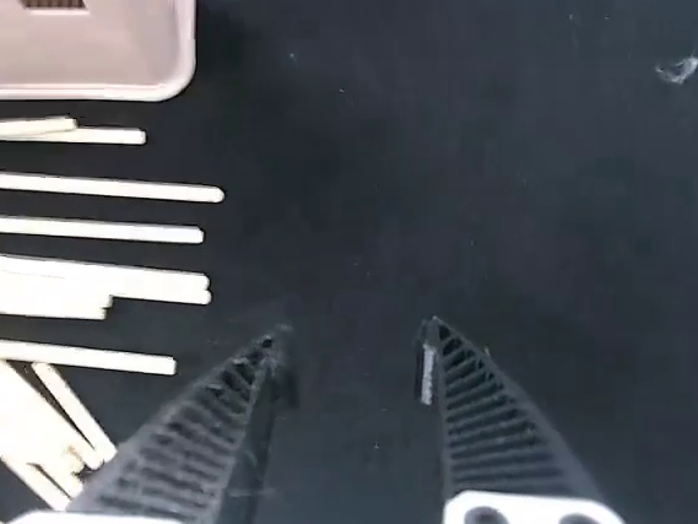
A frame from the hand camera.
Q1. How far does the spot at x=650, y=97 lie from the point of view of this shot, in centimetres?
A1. Roughly 27.5 centimetres.

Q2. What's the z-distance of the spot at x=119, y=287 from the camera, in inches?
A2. Roughly 8.8 inches.

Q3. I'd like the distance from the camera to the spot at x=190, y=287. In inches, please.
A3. Roughly 8.9 inches.

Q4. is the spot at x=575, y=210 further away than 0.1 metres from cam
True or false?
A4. True.

